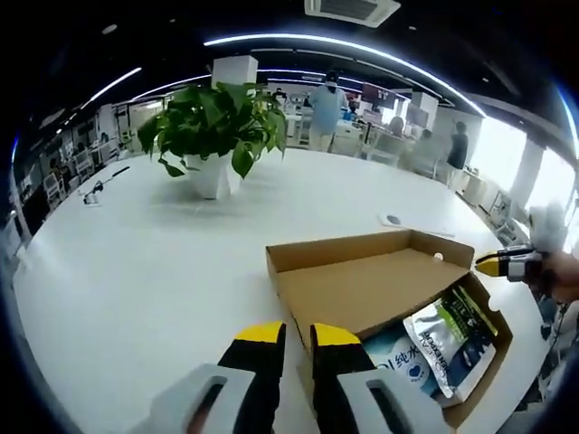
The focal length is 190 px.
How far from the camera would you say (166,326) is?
0.638 ft

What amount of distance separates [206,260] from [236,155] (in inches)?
7.72

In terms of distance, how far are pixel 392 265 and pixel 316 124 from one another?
99.97 inches

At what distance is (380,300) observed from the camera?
0.624 feet

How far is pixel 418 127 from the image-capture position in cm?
254.3

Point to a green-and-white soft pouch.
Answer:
[455,336]

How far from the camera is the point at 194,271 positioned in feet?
0.91

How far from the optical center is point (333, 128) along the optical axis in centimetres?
232.0

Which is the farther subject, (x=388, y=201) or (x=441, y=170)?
(x=441, y=170)

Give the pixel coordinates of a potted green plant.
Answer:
[214,127]

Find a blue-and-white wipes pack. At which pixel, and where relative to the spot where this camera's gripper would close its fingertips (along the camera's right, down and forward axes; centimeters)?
(395, 363), offset (11.0, 9.2, 3.1)

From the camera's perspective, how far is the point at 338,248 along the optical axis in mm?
300

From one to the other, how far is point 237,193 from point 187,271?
0.908 ft

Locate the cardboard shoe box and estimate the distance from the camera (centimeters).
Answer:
[312, 256], 28.8 centimeters

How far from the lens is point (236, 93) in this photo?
0.27 m

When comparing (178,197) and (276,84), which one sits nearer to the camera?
(178,197)

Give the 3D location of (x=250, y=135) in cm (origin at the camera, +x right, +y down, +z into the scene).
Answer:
(-10.5, -21.7, 36.4)

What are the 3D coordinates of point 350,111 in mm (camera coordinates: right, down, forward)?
(1477, -3518, 4456)

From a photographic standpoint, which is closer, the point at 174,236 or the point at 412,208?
the point at 174,236

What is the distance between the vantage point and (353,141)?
255.8cm

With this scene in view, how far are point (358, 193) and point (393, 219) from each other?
0.486 ft
